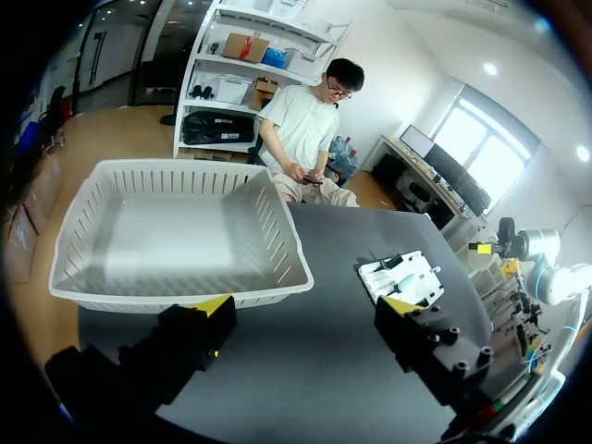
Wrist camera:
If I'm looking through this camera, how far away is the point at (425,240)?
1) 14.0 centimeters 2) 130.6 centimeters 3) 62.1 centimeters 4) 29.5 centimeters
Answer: 3
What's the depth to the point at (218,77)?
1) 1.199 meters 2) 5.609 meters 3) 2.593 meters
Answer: 1
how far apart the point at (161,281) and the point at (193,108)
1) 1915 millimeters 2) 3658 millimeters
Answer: 1
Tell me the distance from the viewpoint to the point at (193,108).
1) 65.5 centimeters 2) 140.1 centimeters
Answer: 2
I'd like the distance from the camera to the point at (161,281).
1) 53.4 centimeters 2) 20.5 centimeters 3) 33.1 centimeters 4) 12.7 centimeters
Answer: 2
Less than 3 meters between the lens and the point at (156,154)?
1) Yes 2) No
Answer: 1
